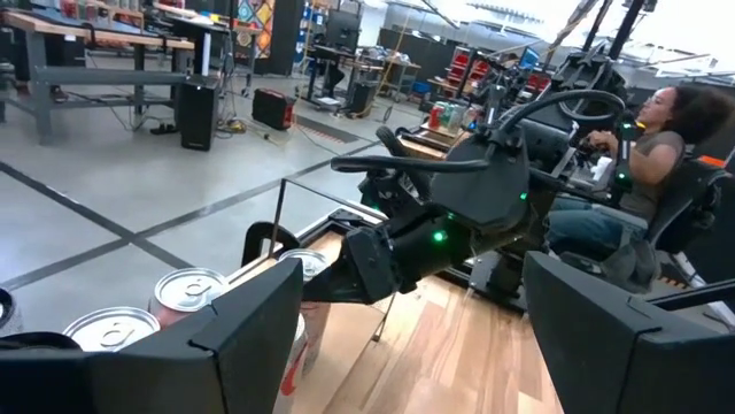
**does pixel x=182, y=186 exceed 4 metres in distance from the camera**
no

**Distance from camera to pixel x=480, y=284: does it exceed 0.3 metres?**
yes

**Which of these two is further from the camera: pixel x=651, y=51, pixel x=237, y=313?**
pixel x=651, y=51

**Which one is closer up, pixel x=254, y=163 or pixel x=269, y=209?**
pixel x=269, y=209

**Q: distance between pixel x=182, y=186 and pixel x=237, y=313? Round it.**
3.0 metres

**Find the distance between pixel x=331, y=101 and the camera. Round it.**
5.8 metres

